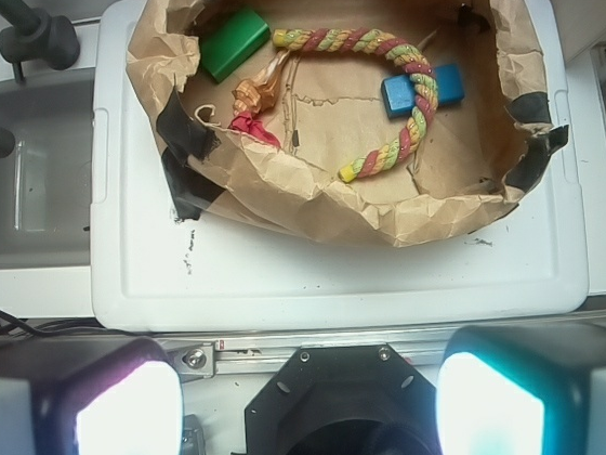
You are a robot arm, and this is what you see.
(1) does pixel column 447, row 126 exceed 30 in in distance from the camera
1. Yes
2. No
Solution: 2.
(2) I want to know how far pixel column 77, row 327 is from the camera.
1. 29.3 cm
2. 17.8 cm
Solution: 1.
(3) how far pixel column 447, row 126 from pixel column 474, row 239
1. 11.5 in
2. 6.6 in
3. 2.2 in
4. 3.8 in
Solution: 4.
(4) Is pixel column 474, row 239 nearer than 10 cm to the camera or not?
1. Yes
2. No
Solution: 2.
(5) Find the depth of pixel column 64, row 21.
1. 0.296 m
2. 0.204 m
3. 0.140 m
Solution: 1.
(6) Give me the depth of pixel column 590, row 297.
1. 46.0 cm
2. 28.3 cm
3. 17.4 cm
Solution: 2.
